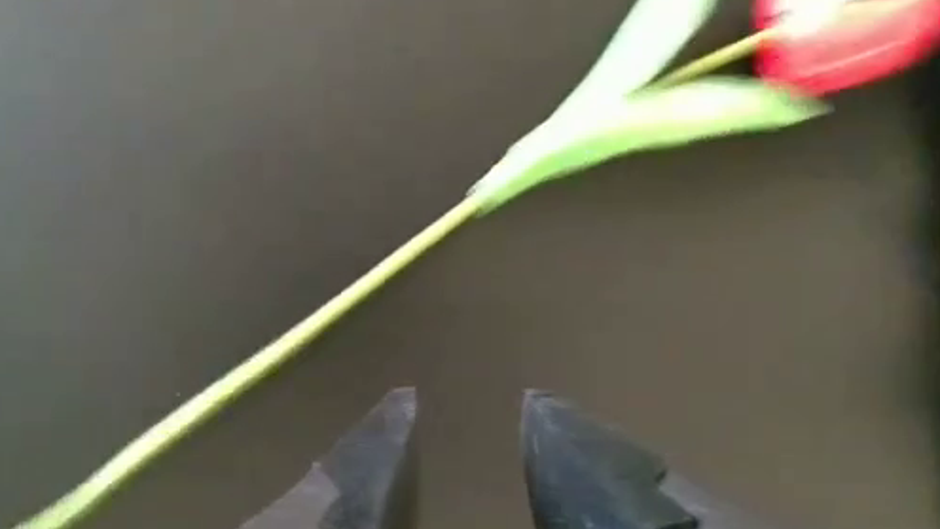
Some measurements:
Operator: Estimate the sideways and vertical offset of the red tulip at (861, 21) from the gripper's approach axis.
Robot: To center the red tulip at (861, 21) on the tool axis, the gripper moves 10.5 cm to the right and 7.0 cm up.
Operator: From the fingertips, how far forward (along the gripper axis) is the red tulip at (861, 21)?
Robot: 8.3 cm or so.
